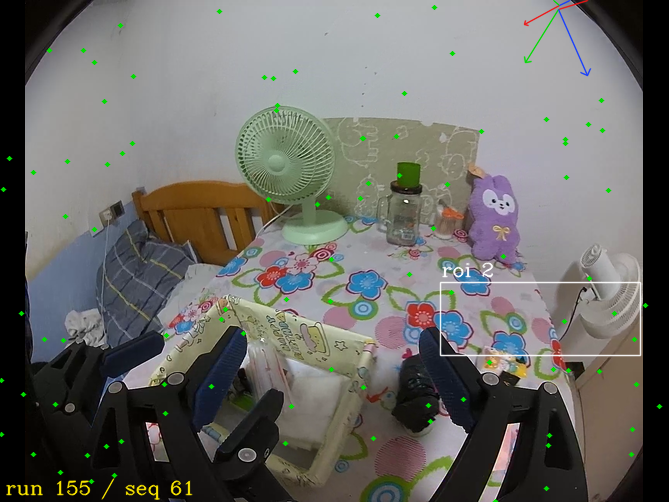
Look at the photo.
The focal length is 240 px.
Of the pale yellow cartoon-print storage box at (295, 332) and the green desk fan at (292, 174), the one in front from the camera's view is the pale yellow cartoon-print storage box.
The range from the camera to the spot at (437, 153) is 51.8cm.
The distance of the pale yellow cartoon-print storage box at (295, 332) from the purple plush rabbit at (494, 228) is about 47.7cm.
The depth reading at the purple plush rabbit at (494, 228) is 44.5cm.
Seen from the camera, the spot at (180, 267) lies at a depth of 84.1cm.
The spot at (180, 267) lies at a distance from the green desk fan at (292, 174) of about 70.6cm.
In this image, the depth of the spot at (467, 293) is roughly 39.6cm.
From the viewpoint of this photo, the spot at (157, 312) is 71.1cm away.
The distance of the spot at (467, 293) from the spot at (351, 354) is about 28.4cm.
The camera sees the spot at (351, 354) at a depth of 24.1cm.
